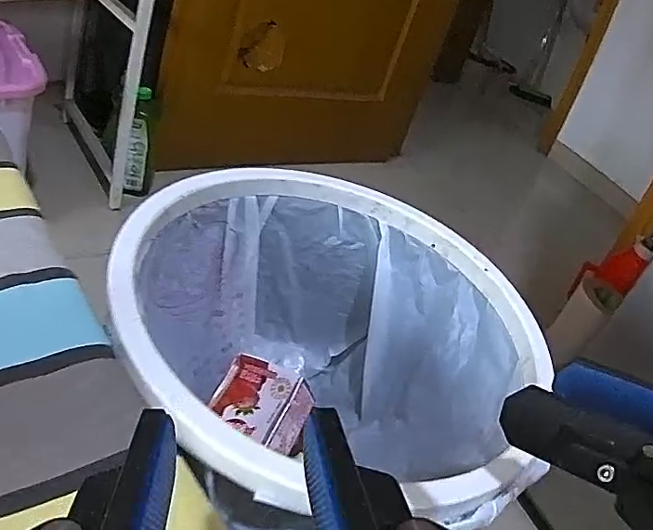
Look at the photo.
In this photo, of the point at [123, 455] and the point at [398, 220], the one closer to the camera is the point at [123, 455].
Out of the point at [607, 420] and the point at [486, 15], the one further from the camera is the point at [486, 15].
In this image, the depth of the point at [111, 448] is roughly 18.7 centimeters.
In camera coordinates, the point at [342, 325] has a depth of 43.4 centimeters.
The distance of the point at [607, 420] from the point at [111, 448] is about 16.3 centimeters.
